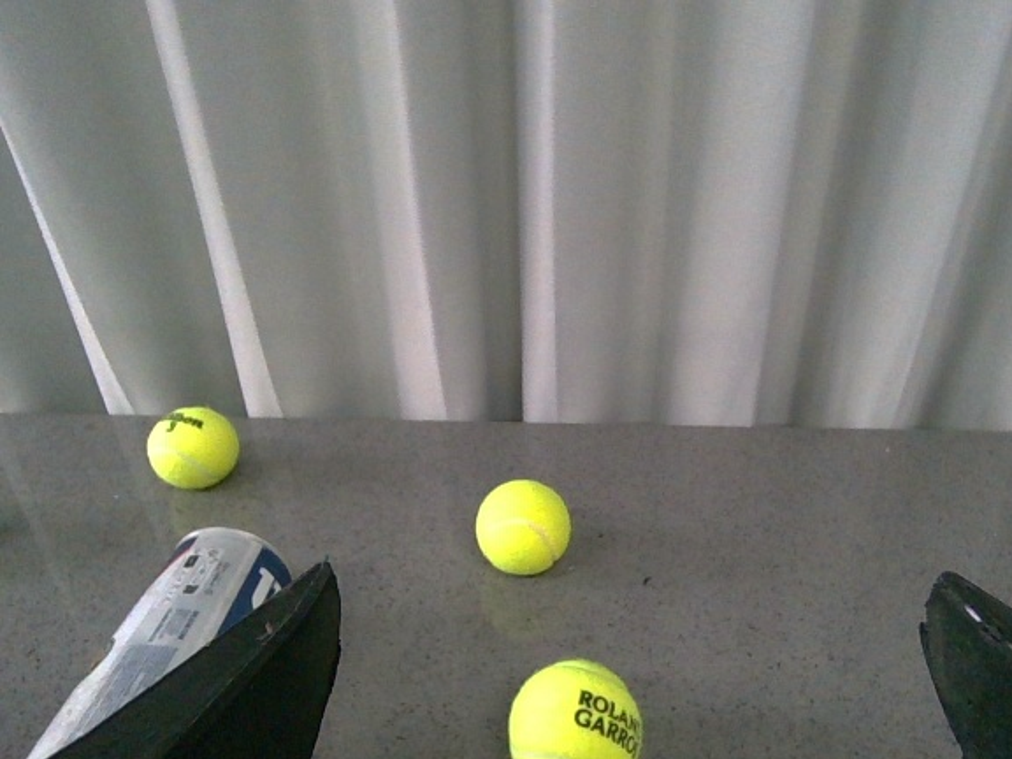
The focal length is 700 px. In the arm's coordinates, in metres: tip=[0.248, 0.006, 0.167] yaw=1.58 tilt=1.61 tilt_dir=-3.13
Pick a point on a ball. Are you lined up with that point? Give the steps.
Ball: at (575, 730)
Spot straight below the gripper: below the image
Offset right in the image ≈ -0.009 m
Offset up in the image ≈ 0.150 m
Image right, in the arm's axes = (cos(yaw), sin(yaw)) = (cos(1.58), sin(1.58)) = (-0.009, 1.000)
Image up, in the arm's axes = (-sin(yaw), cos(yaw)) = (-1.000, -0.009)
Move = offset right × image right + offset up × image up = -0.009 × (-0.009, 1.000) + 0.150 × (-1.000, -0.009) = (-0.150, -0.010) m
Target = tip + move = (0.248, 0.006) + (-0.150, -0.010) = (0.098, -0.004) m
Length of the move = √((-0.150)² + (-0.010)²) = 0.150 m
Lined up (within 0.02 m)? 0.150 ≥ 0.02, so no
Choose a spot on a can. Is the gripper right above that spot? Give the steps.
Can: at (224, 571)
Spot straight below the gripper: below the image
Offset right in the image ≈ -0.213 m
Offset up in the image ≈ 0.242 m
Image right, in the arm's axes = (cos(yaw), sin(yaw)) = (cos(1.58), sin(1.58)) = (-0.009, 1.000)
Image up, in the arm's axes = (-sin(yaw), cos(yaw)) = (-1.000, -0.009)
Move = offset right × image right + offset up × image up = -0.213 × (-0.009, 1.000) + 0.242 × (-1.000, -0.009) = (-0.240, -0.215) m
Target = tip + move = (0.248, 0.006) + (-0.240, -0.215) = (0.008, -0.209) m
Length of the move = √((-0.240)² + (-0.215)²) = 0.322 m
Lined up (within 0.02 m)? 0.322 ≥ 0.02, so no
